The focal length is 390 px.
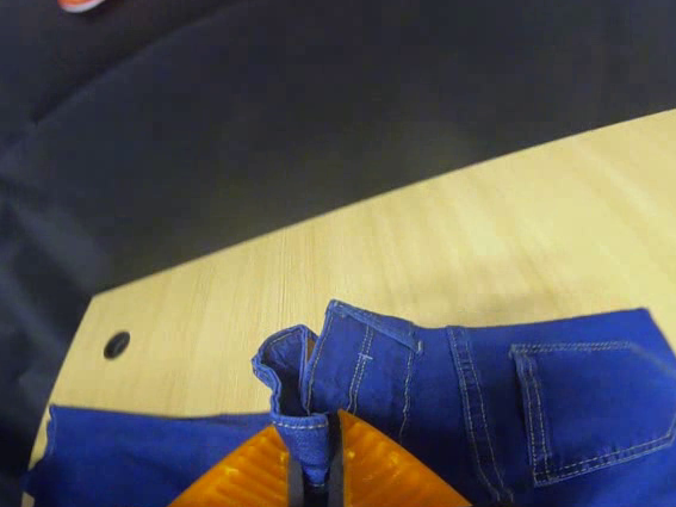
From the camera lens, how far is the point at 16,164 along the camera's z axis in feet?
1.185

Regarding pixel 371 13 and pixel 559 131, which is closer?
pixel 371 13

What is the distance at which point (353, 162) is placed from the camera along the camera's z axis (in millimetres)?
446

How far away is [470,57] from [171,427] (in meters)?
0.540

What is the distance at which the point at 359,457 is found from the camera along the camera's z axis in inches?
3.96

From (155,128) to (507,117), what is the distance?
0.409 meters

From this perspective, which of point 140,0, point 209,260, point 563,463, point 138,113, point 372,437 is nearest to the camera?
point 372,437

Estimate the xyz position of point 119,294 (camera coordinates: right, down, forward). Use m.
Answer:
(-0.384, 0.082, 0.596)

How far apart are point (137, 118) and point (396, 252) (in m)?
0.333

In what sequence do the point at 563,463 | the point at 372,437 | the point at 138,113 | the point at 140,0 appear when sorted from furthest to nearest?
the point at 138,113 > the point at 140,0 > the point at 563,463 > the point at 372,437

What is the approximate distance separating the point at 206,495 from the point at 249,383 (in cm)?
30.7

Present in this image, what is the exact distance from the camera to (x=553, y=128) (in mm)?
419

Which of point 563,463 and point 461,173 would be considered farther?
point 461,173

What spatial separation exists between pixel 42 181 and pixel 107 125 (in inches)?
6.11

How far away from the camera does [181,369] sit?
16.32 inches

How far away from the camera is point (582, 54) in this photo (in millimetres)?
327

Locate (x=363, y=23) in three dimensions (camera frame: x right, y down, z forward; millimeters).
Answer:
(29, -247, 302)

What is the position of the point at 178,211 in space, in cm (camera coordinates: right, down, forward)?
(-21.3, -6.4, 47.8)

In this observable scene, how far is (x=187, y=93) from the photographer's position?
0.342 m

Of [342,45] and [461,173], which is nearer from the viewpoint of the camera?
[342,45]

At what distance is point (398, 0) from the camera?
0.284 meters

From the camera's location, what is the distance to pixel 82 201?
1.425ft

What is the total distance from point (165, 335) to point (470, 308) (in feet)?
1.266
